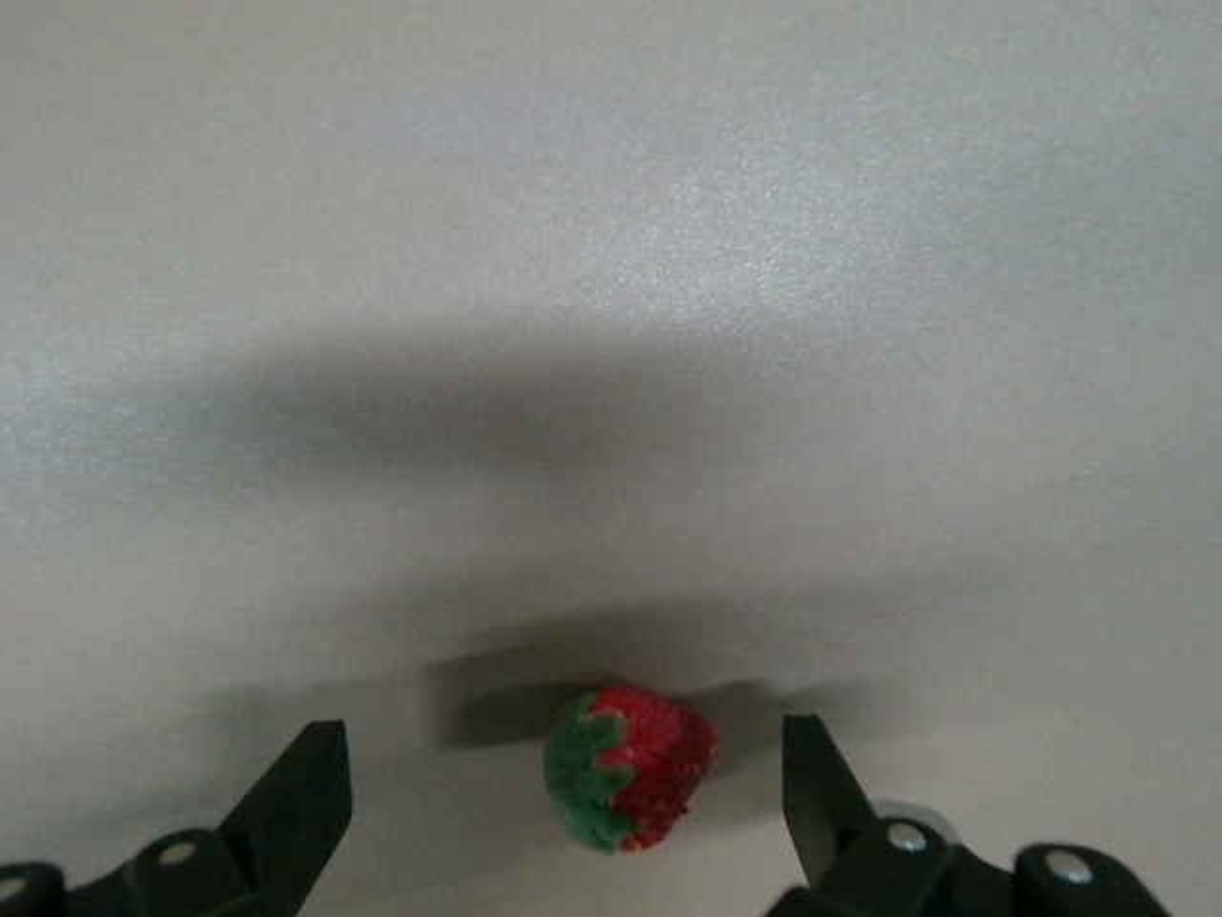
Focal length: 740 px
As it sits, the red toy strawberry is 24 millimeters tall.
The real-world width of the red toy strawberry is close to 30 millimeters.
